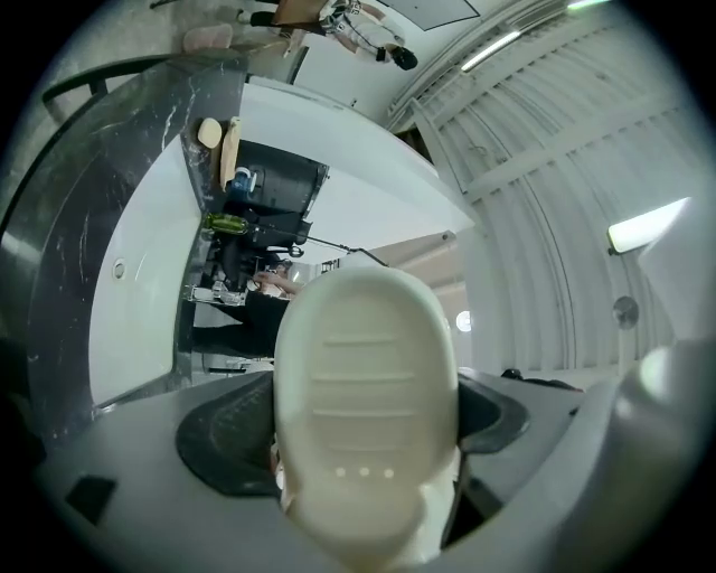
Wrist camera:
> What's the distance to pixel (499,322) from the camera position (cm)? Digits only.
135.2
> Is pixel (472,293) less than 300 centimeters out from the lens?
Yep
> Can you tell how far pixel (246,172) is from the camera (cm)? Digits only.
47.3
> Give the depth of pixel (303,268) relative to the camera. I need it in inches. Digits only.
238.8
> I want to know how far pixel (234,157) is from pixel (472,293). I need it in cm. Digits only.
188.5
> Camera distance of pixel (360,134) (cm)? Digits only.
77.5
